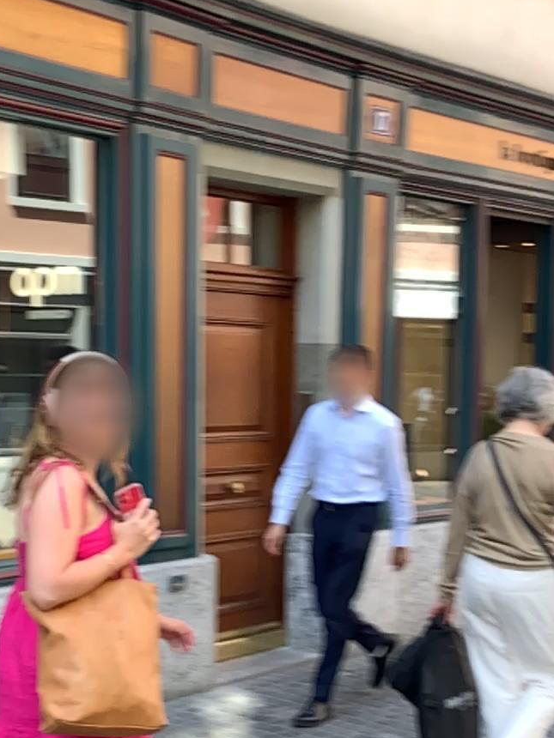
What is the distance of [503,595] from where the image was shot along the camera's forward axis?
488 cm

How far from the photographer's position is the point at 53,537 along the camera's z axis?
336 cm

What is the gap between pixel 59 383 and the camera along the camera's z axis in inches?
137

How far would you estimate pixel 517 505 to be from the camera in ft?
15.9

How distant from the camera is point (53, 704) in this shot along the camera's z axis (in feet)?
10.6

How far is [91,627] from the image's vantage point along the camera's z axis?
127 inches

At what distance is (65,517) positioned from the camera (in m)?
3.37

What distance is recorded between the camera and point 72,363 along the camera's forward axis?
3.44m
